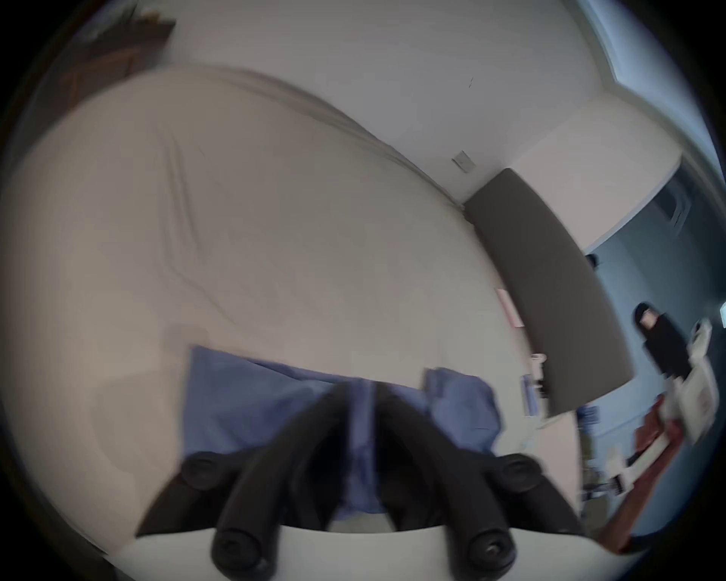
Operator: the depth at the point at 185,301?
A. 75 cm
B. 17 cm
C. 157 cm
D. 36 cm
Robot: B
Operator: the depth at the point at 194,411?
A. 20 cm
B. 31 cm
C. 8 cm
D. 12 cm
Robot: D
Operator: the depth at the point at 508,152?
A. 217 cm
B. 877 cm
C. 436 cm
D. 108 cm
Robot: D
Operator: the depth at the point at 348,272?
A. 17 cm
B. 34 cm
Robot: B
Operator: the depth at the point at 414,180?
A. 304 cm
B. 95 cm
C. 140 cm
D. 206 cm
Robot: B
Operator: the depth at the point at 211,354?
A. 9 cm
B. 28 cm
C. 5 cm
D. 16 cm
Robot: D
